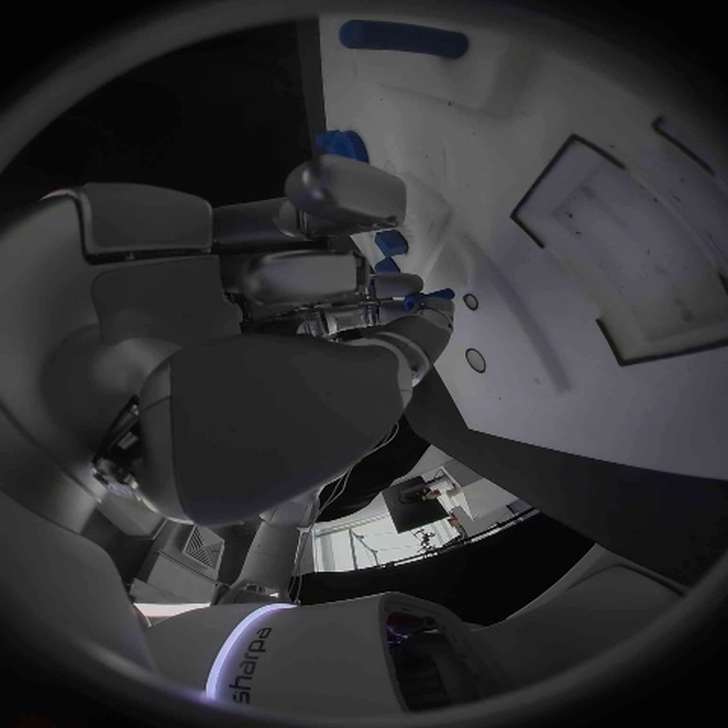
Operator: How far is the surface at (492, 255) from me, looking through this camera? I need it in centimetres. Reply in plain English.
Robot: Depth: 9.8 centimeters.
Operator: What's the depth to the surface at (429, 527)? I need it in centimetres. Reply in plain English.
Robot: 227.1 centimeters.
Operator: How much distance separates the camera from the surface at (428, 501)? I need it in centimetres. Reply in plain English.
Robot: That's 141.3 centimeters.
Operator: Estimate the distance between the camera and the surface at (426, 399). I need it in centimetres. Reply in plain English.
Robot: That's 36.3 centimeters.
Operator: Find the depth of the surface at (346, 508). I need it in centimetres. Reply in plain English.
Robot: About 138.4 centimeters.
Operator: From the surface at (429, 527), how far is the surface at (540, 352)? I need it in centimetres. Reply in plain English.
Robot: About 329.2 centimeters.
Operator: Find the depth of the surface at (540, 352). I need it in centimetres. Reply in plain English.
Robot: 9.6 centimeters or so.
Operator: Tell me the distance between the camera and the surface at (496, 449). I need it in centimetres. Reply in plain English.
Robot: The surface at (496, 449) sits about 20.0 centimeters away.
